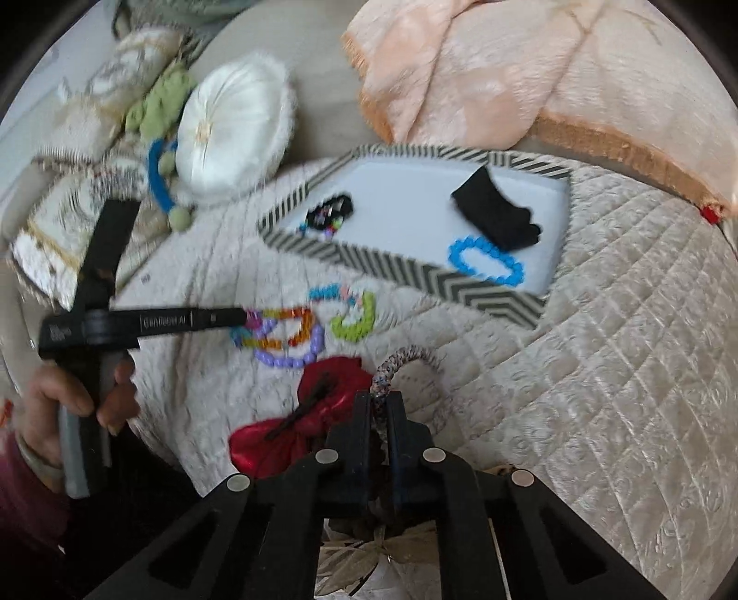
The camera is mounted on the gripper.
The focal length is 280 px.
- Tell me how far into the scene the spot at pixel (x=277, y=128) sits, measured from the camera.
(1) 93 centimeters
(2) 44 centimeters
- 2
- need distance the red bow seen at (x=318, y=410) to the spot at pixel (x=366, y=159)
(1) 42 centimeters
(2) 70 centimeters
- 1
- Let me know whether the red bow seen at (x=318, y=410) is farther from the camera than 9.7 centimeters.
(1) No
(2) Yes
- 2
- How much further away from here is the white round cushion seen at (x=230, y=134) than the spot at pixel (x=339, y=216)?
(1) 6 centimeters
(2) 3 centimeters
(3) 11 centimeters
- 3
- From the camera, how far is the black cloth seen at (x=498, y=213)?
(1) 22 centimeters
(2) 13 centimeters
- 1
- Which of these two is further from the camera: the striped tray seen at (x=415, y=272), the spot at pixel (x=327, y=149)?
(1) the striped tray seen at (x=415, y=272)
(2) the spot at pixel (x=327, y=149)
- 2
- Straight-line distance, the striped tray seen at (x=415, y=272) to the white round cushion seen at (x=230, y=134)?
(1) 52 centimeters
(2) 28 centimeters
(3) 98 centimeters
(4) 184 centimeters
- 1
